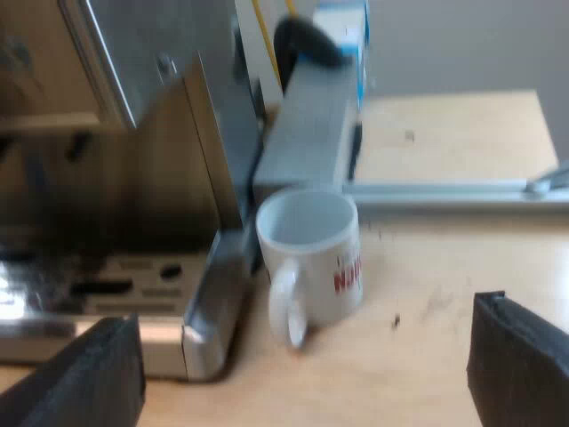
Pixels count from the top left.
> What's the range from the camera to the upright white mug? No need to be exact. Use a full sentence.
The camera is separated from the upright white mug by 40cm.
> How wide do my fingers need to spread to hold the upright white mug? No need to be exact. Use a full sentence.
In reality, the upright white mug is 7cm wide.
